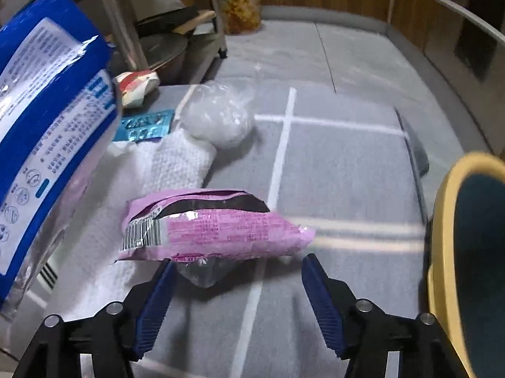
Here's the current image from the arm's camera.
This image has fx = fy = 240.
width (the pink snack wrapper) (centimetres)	3.9
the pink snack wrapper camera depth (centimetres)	12.3
